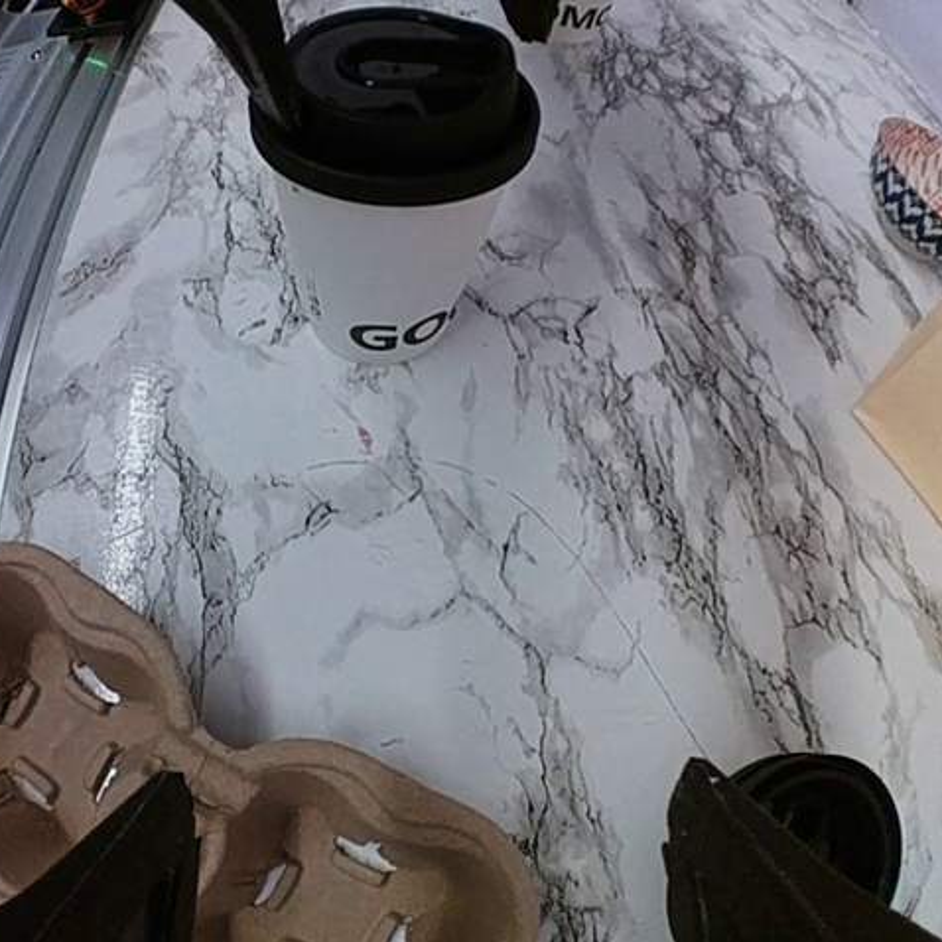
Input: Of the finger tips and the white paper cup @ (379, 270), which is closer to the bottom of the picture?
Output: the finger tips
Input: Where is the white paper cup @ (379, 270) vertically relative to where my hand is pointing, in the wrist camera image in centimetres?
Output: 5 cm up
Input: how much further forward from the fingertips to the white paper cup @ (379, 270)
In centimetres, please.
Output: 15 cm
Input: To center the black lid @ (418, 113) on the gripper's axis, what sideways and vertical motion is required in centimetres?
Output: 0 cm to the left; 10 cm up
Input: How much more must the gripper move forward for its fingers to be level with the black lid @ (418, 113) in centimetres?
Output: 13 cm
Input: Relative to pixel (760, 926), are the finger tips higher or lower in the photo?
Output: higher
